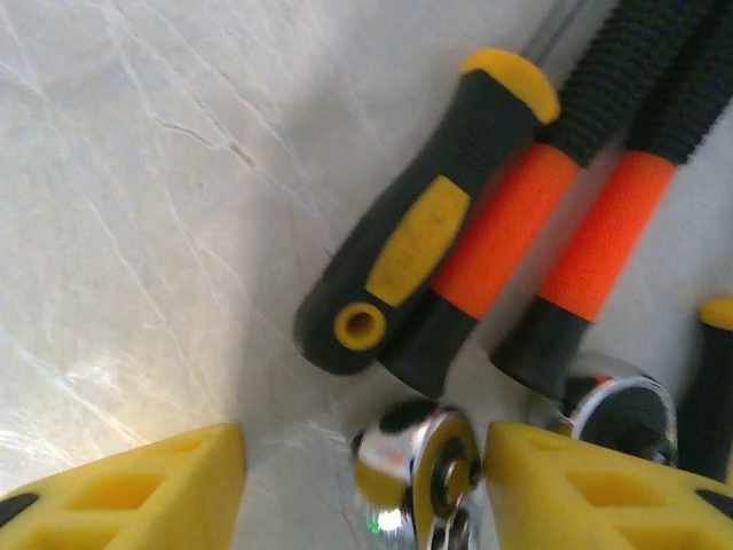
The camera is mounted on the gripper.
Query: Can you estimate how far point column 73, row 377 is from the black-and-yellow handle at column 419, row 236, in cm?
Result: Close to 6.8 centimeters.
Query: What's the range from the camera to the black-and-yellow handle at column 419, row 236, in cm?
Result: That's 7.3 centimeters.
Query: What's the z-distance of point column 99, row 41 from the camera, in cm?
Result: 6.9 centimeters from the camera.
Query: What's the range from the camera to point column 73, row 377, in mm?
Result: Maybe 83 millimeters.
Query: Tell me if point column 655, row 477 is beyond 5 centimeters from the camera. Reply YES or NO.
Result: YES
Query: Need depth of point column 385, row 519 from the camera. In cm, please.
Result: The depth is 8.1 centimeters.
